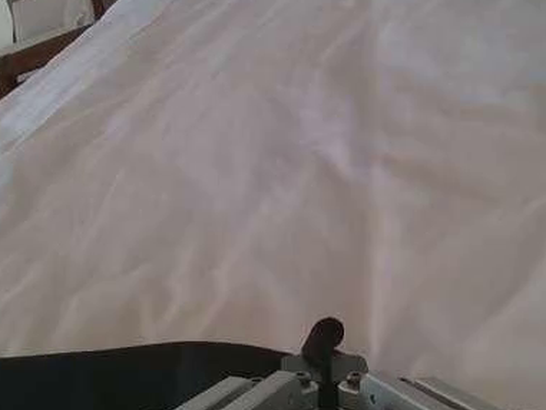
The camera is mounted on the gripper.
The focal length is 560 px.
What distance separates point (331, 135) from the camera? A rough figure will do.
approx. 16 in
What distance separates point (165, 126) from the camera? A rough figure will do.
approx. 20 in
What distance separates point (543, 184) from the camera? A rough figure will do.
approx. 10 in
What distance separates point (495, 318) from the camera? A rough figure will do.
approx. 8 in
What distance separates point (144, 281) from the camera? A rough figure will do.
approx. 13 in
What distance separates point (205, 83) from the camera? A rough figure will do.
approx. 22 in
